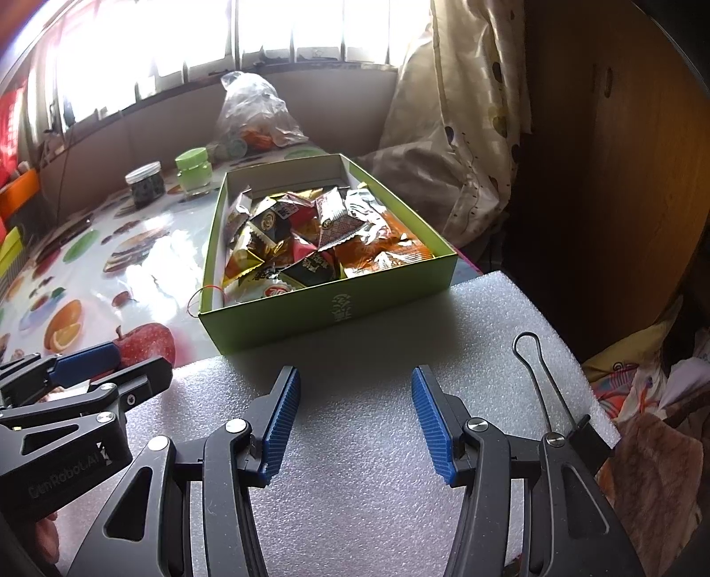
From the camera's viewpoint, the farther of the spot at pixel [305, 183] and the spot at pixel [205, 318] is the spot at pixel [305, 183].
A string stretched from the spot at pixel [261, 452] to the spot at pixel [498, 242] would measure 75.3 cm.
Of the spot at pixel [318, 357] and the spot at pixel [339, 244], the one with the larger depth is the spot at pixel [339, 244].
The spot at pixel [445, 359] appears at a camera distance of 13.7 cm.
